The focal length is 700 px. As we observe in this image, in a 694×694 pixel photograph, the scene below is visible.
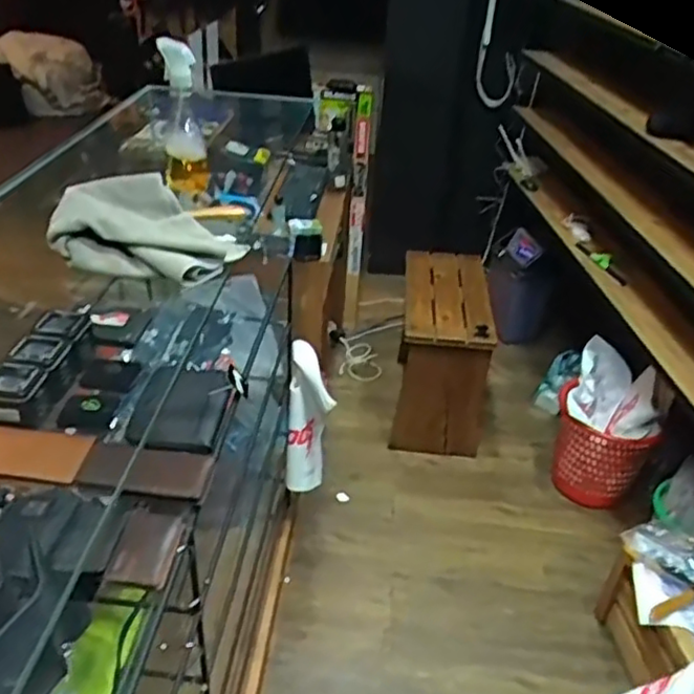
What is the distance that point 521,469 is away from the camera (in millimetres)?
2278

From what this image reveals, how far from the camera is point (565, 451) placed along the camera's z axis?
2101mm

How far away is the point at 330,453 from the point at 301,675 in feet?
2.564

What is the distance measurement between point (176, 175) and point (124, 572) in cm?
57.8

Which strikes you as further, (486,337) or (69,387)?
(486,337)

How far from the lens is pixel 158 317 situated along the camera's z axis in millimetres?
1619

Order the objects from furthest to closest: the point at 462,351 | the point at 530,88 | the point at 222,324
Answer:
1. the point at 530,88
2. the point at 462,351
3. the point at 222,324

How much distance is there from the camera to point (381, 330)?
9.487 ft

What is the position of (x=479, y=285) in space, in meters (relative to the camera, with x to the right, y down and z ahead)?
(0.407, -0.188, 2.143)

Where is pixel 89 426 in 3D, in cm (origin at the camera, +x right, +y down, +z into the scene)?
(-40.5, 12.5, 109.8)

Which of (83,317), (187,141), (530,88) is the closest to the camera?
(187,141)

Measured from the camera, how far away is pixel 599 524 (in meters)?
2.042

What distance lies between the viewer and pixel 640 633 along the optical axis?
158.5cm

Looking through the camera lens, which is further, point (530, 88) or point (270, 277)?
point (530, 88)

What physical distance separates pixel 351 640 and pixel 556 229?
1.424 m

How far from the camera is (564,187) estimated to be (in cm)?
231.0

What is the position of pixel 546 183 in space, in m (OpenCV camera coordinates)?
(0.695, -0.567, 2.426)

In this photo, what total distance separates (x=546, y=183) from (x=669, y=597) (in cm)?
143.4

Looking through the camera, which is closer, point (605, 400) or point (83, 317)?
point (83, 317)

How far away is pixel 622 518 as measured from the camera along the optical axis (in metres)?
2.085

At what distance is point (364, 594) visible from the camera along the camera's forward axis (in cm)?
184.9

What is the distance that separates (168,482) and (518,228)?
75.62 inches

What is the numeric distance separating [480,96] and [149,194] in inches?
83.17
